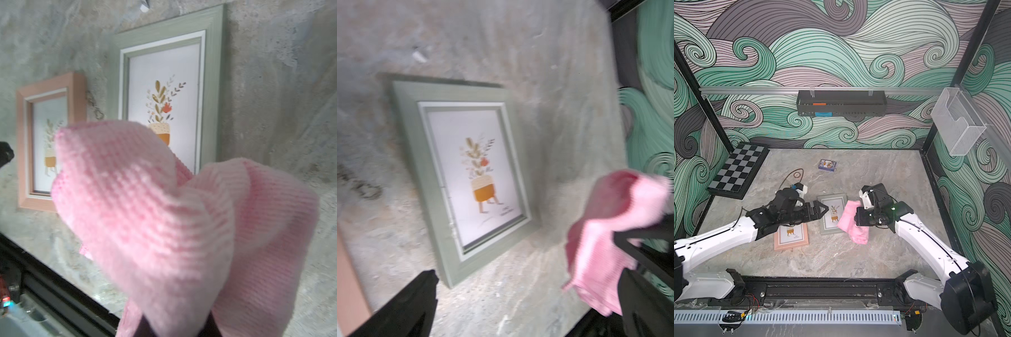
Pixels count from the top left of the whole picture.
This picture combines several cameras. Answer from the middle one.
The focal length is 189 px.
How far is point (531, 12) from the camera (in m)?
0.335
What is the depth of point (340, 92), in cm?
16.0
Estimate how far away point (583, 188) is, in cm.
38.7
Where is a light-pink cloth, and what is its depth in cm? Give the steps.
Pixel: (610, 227)
Opposite edges: (583, 300), (637, 172)
Size in the image = √((637 - 583)² + (300 - 172)²) = 139 px
Physical size ≈ 14.9 cm
Distance = focal length · physical size / size in the image = 189 · 14.9 / 139 = 20.3 cm
